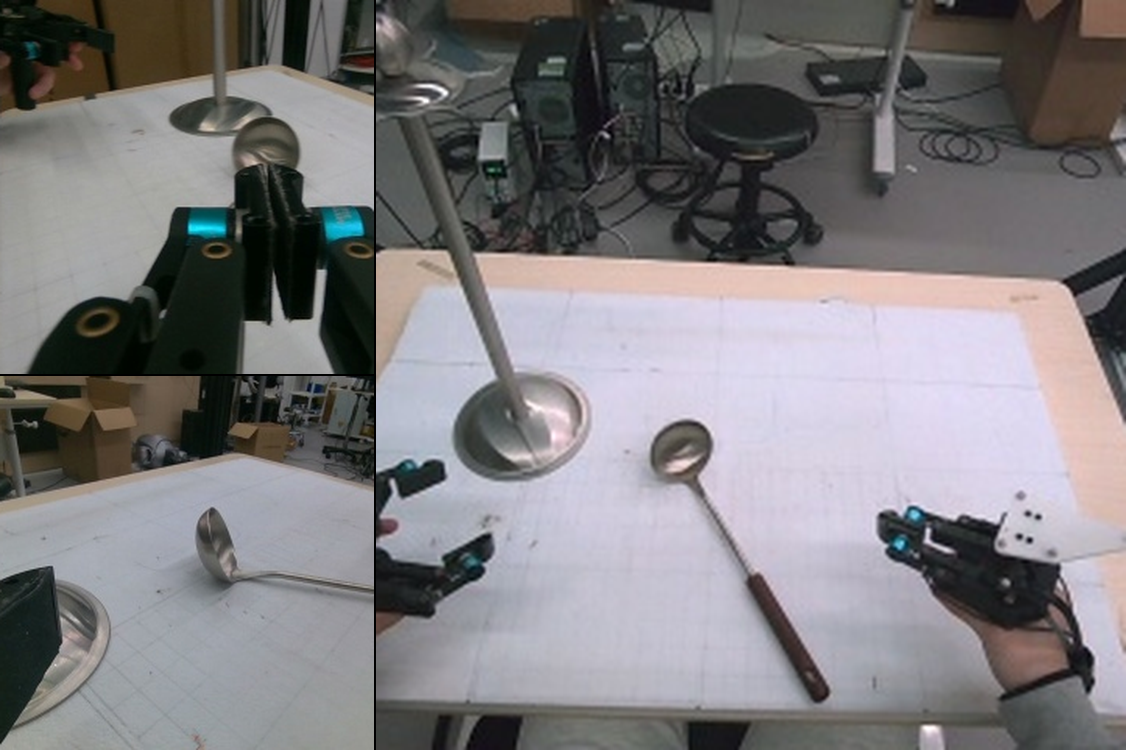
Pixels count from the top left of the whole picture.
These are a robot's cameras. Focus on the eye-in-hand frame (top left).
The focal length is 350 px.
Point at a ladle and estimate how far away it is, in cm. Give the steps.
Location: (267, 145)
Edges: (232, 143), (297, 142)
Span in pixels = sqrt((297 - 232)^2 + (143 - 142)^2) = 65 px
Actual span ≈ 6.1 cm
Distance = focal length * actual span / span in pixels = 350 * 6.1 / 65 = 32.8 cm
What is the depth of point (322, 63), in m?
2.493
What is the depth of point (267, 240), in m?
0.074
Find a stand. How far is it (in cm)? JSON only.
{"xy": [219, 110], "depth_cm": 49.5}
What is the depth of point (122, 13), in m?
1.674
